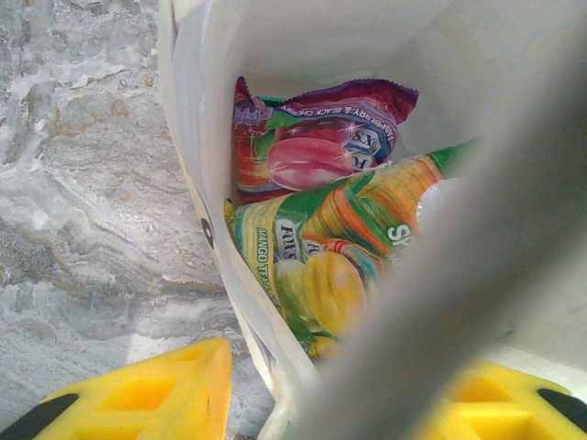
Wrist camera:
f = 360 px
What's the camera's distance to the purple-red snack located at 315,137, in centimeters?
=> 20.7 cm from the camera.
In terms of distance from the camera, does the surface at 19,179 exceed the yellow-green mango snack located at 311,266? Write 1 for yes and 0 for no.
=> 1
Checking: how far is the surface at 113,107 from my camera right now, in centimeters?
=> Somewhere near 29.8 cm.
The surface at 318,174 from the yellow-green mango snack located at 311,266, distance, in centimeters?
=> It's about 5.2 cm.
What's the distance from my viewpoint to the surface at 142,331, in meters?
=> Roughly 0.297 m.
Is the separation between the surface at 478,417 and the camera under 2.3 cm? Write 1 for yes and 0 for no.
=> 0
